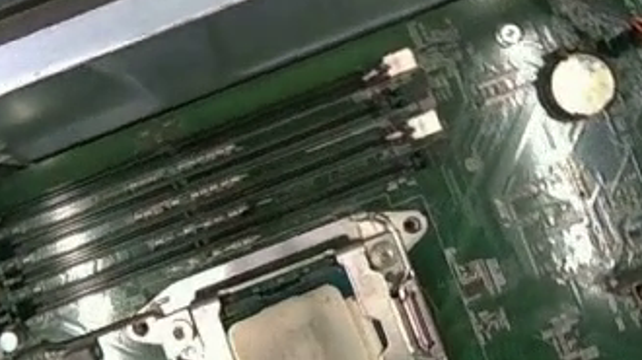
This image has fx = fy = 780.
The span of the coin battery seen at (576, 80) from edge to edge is 23 mm.
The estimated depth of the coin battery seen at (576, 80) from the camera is 244 mm.
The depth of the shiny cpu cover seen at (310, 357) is 241 mm.
